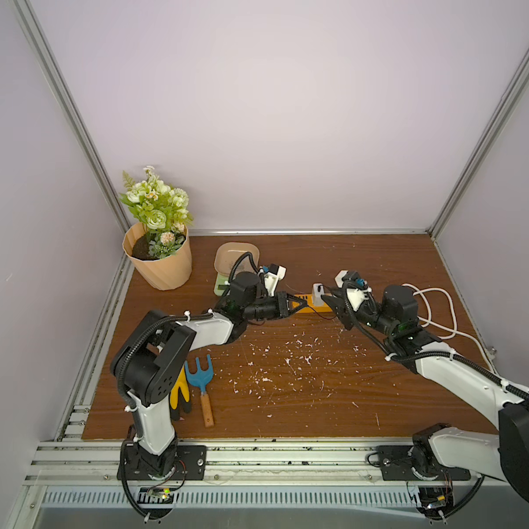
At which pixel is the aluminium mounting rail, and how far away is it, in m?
(318, 460), 0.763 m
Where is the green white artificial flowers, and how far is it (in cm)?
(162, 211), 92.0 cm
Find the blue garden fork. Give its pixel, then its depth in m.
(199, 376), 0.870 m
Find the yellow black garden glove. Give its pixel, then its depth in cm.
(182, 387), 84.7 cm
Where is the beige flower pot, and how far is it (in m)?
(163, 256), 0.921 m
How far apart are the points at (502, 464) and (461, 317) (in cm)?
63.9
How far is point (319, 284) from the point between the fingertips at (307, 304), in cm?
11.9
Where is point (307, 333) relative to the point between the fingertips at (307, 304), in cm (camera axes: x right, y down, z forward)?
1.6, 10.0, 9.9
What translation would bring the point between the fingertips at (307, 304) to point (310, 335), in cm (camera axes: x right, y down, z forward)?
2.4, 10.5, 9.8
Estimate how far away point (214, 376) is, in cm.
87.2
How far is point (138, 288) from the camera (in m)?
1.075
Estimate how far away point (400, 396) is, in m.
0.848
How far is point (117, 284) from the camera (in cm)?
114.7
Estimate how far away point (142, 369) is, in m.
0.497
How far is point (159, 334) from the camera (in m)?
0.560
